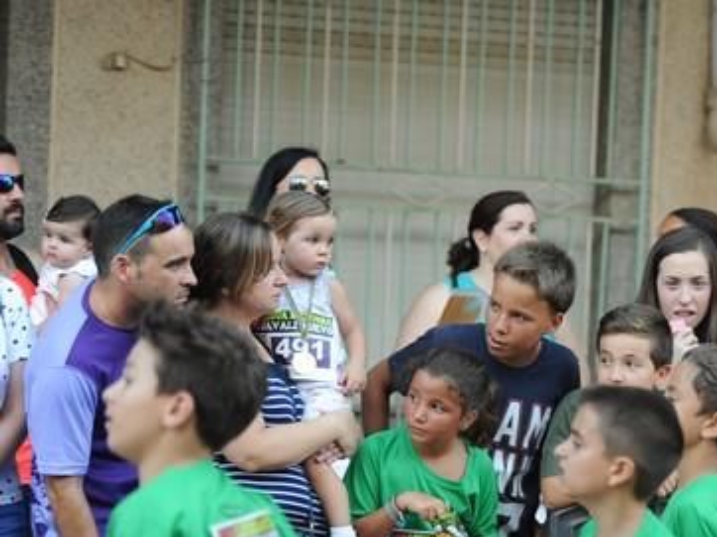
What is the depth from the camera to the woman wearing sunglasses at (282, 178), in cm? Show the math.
Edge pixels: (251, 190), (330, 189)
Actual span parallel to the image plane ≈ 24.8 cm
Apparent span = √((330 − 251)² + (190 − 189)²) = 79 px
Focal length ≈ 3800 px
Distance = focal length × actual span ÷ apparent span = 3800 × 24.8 ÷ 79 = 1192.9 cm
